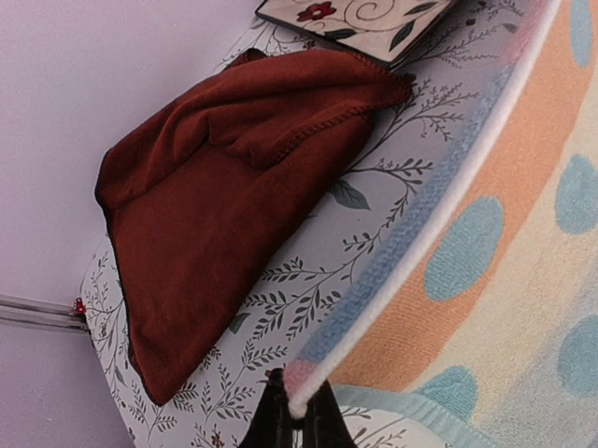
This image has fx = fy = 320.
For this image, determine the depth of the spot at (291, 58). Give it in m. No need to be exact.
Approximately 0.24 meters.
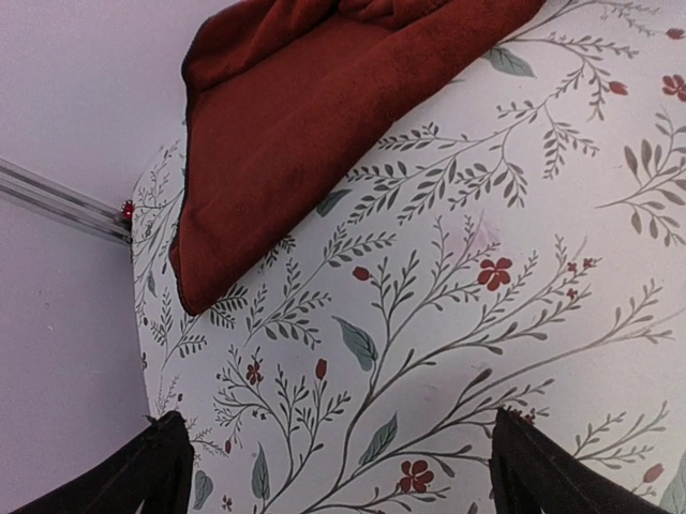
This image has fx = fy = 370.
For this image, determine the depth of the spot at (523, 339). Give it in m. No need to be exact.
Approximately 0.12 meters.
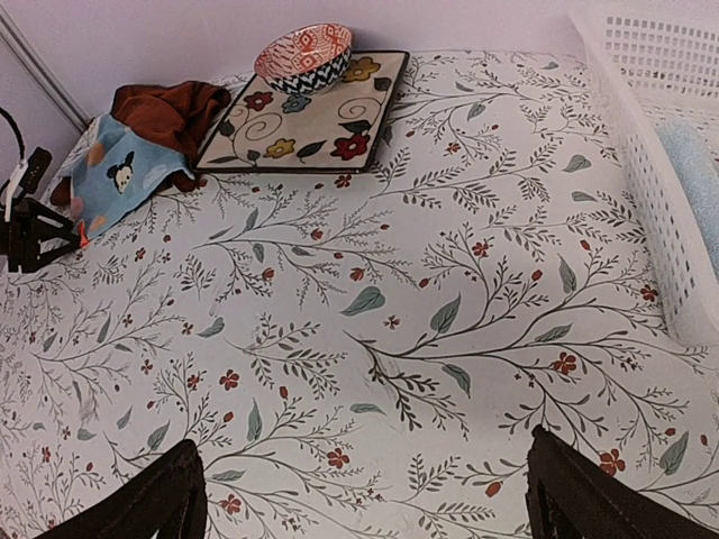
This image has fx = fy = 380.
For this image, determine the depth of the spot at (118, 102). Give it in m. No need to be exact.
Approximately 0.51 meters.
